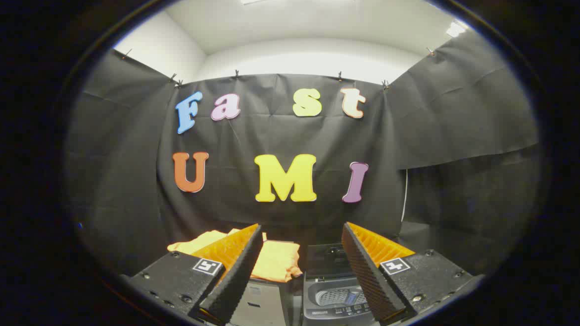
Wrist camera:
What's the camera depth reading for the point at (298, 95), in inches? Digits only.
36.8
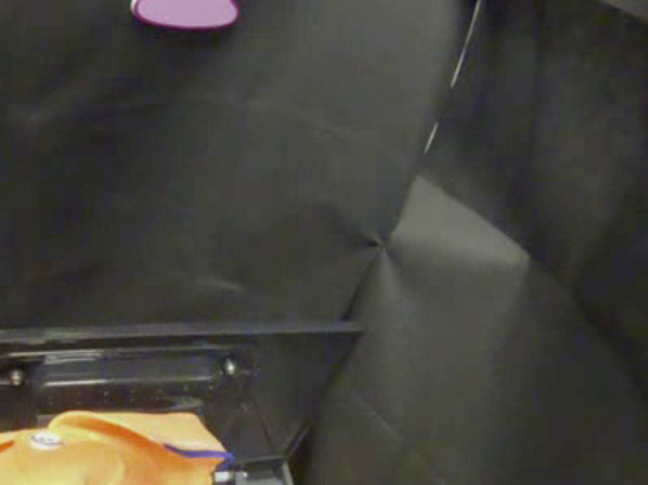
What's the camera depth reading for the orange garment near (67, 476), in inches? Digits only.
4.4
